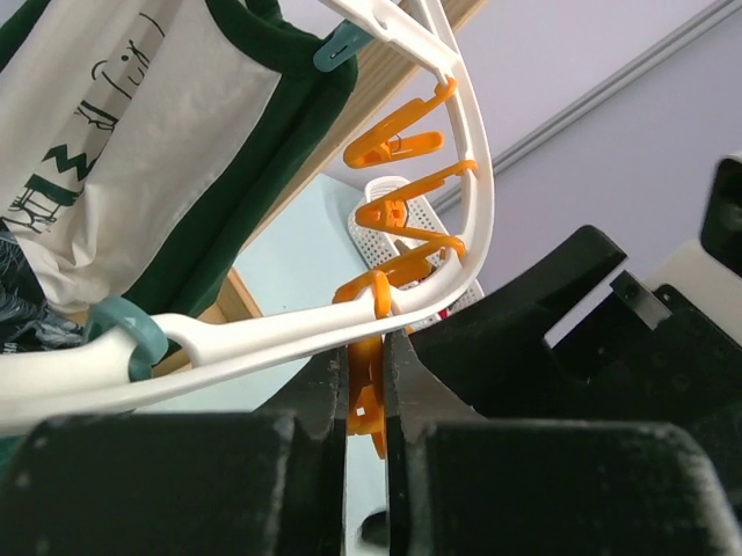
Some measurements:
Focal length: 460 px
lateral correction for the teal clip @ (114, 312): left
